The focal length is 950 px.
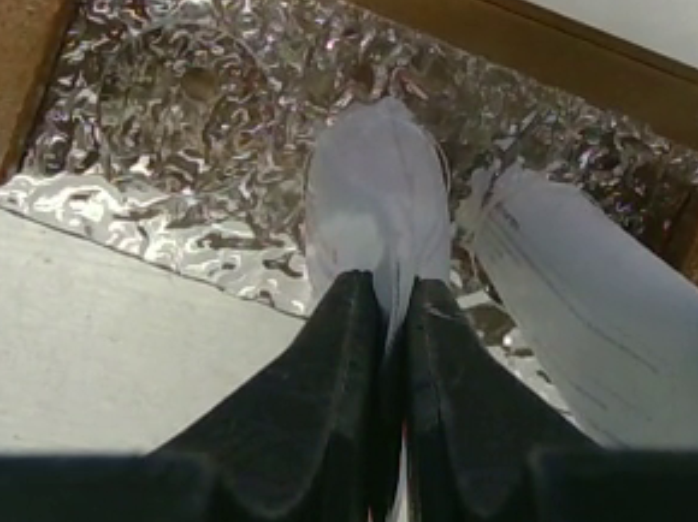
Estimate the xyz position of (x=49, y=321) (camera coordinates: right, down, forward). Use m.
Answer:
(-0.101, 0.020, 0.329)

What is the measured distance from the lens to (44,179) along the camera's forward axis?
21.8 cm

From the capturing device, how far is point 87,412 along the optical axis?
34.0 centimetres

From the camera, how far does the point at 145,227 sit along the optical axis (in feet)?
0.741

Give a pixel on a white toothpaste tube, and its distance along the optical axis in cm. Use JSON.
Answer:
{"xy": [383, 208], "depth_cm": 14.9}

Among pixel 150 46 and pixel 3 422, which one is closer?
pixel 150 46

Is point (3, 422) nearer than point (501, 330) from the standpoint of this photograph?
No

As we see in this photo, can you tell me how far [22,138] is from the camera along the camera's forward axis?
20.9 centimetres

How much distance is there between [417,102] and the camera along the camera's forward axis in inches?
8.56

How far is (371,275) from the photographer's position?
0.465ft

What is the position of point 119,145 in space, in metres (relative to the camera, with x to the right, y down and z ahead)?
(-0.052, -0.027, 0.218)

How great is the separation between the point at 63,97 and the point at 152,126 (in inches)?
0.79

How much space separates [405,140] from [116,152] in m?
0.069

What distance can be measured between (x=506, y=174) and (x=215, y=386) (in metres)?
0.155

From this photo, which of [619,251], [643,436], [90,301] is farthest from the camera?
[90,301]

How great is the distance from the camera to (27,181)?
0.714ft

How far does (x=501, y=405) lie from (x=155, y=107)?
0.145 meters

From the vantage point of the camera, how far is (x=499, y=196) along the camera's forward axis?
0.226m
